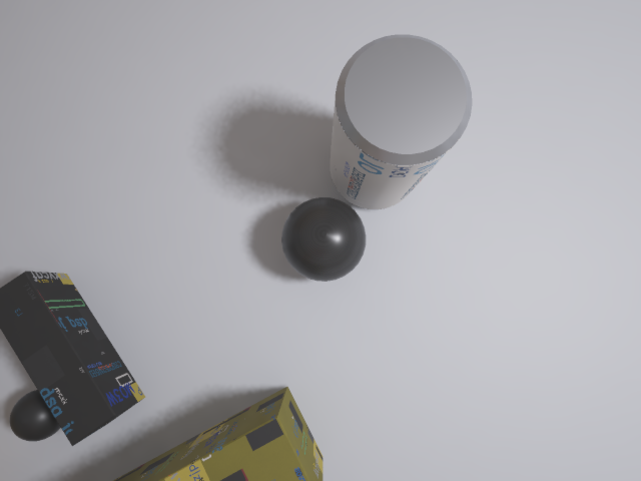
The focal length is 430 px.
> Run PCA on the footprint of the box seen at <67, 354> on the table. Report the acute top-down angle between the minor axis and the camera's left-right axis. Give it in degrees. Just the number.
36
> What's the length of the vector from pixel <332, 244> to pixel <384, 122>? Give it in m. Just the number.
0.086
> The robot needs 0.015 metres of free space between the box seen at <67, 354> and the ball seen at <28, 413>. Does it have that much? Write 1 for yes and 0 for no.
0
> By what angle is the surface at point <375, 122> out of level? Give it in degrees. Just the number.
0
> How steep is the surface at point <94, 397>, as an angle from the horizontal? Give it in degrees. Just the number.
0
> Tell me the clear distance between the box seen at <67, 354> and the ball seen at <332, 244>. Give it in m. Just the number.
0.138
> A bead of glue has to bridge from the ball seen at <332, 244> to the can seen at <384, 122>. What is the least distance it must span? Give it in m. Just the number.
0.008
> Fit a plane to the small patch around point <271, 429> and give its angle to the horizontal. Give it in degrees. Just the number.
0
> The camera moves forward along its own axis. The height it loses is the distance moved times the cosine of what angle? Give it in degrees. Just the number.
7
